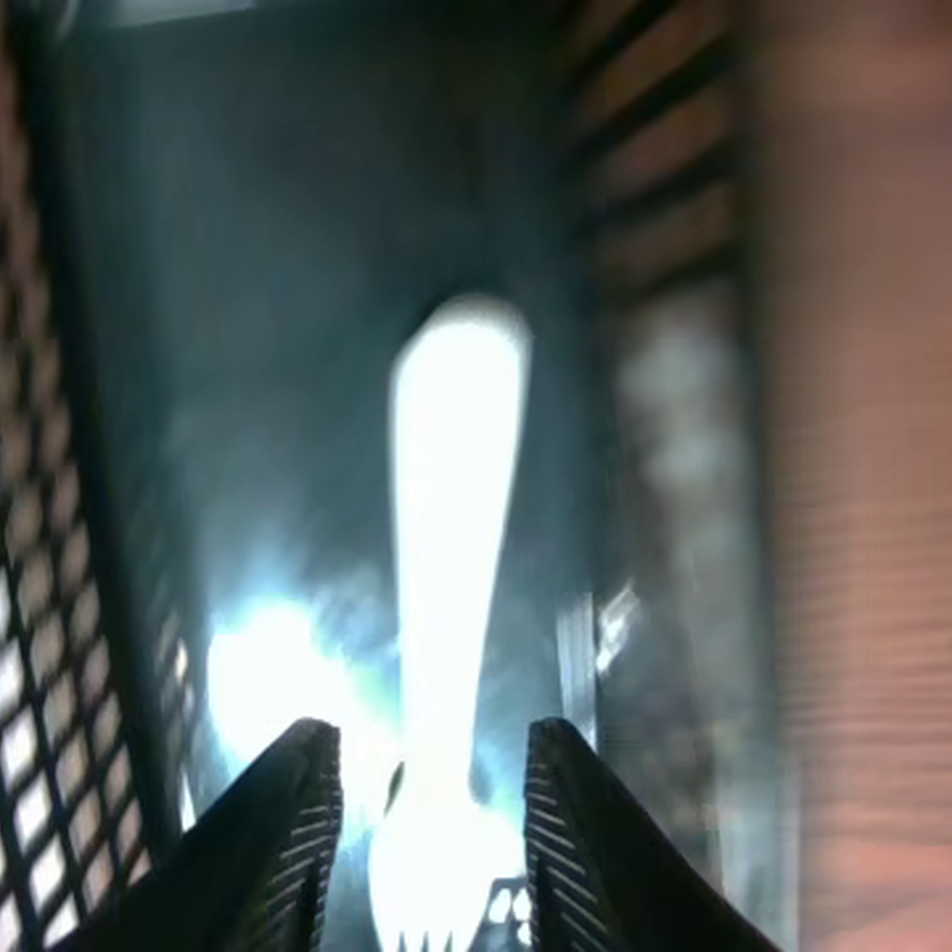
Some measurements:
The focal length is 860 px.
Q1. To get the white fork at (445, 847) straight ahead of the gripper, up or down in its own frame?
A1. In gripper coordinates, the vertical direction toward the white fork at (445, 847) is down.

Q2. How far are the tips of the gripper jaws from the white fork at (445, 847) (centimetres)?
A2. The white fork at (445, 847) lies roughly 12.4 cm from the fingertips.

